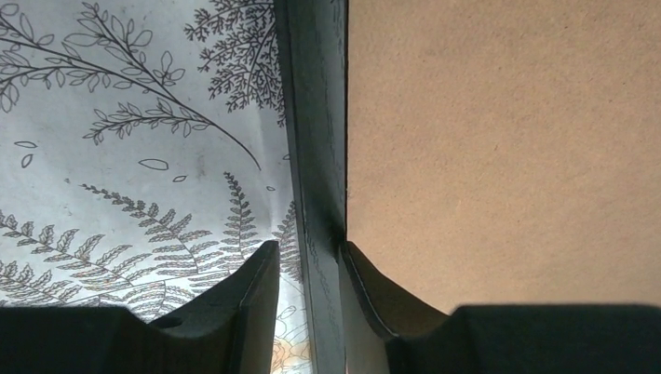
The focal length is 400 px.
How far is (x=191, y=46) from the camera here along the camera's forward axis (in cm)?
10.6

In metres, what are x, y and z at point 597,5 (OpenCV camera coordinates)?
(0.084, -0.058, 0.130)

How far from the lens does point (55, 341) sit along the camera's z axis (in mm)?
31

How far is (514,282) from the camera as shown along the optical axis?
22.1 cm

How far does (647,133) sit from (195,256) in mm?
195

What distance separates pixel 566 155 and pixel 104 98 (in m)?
0.171

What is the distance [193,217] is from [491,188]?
0.119 meters

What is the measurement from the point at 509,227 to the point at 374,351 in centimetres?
14.7

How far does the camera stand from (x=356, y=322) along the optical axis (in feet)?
0.290

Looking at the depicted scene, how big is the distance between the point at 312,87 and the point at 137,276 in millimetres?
98

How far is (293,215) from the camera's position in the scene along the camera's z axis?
0.154 metres

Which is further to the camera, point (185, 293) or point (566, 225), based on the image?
point (566, 225)

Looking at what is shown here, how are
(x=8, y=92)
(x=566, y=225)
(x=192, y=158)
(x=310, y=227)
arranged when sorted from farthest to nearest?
(x=566, y=225), (x=310, y=227), (x=192, y=158), (x=8, y=92)

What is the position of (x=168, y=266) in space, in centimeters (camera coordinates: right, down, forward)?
(-6.2, 3.0, 15.0)

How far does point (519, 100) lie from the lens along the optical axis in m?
0.144

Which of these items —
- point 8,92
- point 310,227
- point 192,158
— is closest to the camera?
point 8,92

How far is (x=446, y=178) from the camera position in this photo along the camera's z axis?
15.7 cm

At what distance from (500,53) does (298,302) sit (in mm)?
133

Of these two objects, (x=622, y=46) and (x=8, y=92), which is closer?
(x=8, y=92)

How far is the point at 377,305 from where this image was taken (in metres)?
0.083

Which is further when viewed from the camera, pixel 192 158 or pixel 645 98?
pixel 645 98

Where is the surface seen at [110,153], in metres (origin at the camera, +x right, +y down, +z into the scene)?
(-0.066, -0.010, 0.116)

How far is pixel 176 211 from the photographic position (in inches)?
5.36
